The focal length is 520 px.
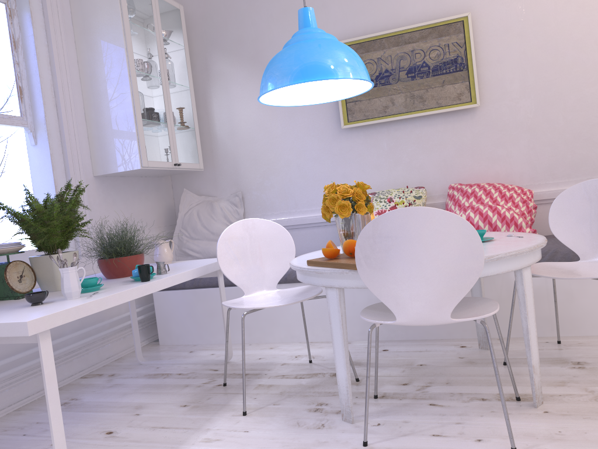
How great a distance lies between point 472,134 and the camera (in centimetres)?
360

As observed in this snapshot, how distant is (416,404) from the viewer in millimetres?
2172

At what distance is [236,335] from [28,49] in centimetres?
224

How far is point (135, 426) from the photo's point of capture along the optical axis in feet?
7.53

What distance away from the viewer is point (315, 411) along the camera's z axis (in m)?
2.22

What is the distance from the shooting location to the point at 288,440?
199cm

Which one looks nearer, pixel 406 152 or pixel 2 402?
pixel 2 402

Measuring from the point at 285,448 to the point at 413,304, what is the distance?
0.73 metres

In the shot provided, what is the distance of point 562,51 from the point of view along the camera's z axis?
338 cm

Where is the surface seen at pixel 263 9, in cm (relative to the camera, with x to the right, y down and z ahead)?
(-28, -167, 402)

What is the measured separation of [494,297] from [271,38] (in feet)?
8.27

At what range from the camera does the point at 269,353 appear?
3.16 meters

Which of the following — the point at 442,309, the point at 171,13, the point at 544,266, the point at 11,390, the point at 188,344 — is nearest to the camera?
the point at 442,309

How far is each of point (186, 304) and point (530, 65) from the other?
283cm

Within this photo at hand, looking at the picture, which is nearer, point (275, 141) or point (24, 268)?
point (24, 268)

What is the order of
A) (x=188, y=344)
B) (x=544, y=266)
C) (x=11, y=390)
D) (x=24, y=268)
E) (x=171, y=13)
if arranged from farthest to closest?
(x=171, y=13) > (x=188, y=344) > (x=11, y=390) > (x=544, y=266) > (x=24, y=268)

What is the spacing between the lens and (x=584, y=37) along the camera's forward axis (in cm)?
333

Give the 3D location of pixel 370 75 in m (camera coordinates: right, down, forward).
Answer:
(0.51, -1.07, 3.73)

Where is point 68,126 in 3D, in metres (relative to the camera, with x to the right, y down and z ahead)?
(-1.49, -0.63, 3.34)

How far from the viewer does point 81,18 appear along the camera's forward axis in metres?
3.44

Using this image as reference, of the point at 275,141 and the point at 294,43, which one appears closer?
the point at 294,43

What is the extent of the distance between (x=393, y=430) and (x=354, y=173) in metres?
2.25

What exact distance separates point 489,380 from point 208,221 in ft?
8.15
